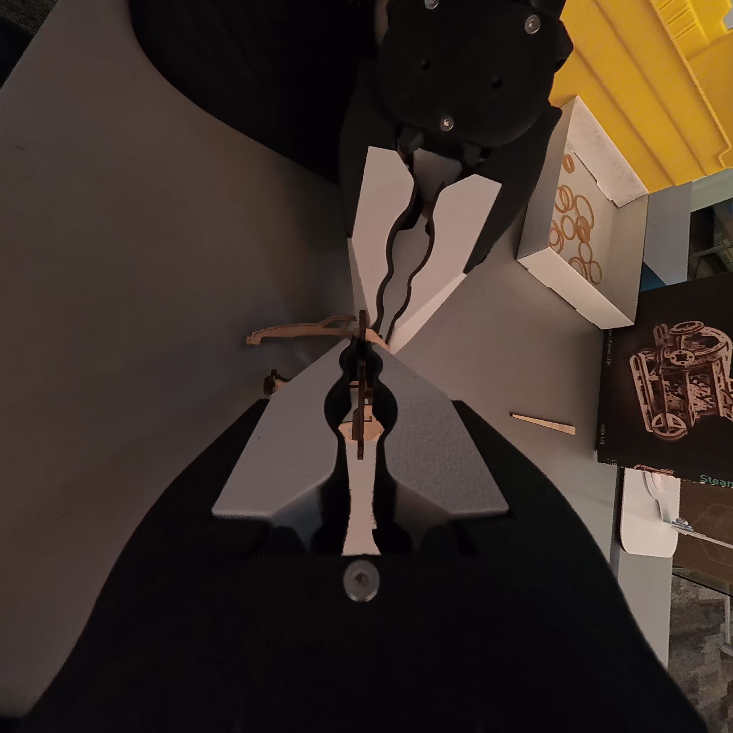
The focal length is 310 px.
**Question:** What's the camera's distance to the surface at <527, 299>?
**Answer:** The depth is 30.9 cm.

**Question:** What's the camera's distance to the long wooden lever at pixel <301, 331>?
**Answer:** The depth is 17.9 cm.

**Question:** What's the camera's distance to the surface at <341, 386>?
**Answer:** The depth is 10.2 cm.

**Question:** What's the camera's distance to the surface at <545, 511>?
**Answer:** The depth is 6.4 cm.

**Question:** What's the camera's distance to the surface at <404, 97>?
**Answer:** The depth is 13.1 cm.

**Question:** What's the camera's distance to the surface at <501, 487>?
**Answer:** The depth is 6.9 cm.

